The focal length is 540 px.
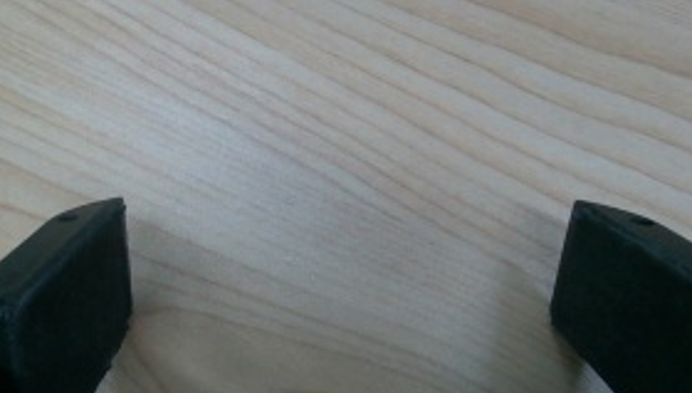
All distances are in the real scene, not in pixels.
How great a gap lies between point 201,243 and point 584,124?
8.9 cm

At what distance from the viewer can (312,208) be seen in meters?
0.112

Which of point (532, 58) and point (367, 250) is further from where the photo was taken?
point (532, 58)

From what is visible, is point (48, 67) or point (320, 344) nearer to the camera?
point (320, 344)

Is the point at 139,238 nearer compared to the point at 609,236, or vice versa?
the point at 609,236

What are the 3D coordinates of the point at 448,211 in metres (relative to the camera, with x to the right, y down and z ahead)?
(0.021, 0.003, 0.114)

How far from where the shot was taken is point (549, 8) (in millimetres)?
146

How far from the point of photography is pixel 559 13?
0.145m

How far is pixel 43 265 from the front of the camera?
0.063 meters

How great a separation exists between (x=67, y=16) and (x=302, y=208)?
83 mm

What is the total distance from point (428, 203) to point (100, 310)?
0.068 m

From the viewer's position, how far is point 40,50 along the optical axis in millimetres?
126

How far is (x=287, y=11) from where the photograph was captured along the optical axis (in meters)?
0.138

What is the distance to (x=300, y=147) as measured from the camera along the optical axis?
0.119 m

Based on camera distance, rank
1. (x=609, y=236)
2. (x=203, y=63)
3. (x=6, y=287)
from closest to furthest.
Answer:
1. (x=6, y=287)
2. (x=609, y=236)
3. (x=203, y=63)

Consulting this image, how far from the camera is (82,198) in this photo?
108mm

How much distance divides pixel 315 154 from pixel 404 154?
1.9cm

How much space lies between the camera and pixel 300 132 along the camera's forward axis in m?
0.121

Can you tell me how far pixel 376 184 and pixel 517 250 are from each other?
31 millimetres

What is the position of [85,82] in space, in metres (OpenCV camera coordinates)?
(-0.062, -0.027, 0.123)

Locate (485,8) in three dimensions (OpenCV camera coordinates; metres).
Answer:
(0.035, -0.048, 0.144)

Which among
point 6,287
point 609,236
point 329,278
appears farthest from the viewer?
point 329,278
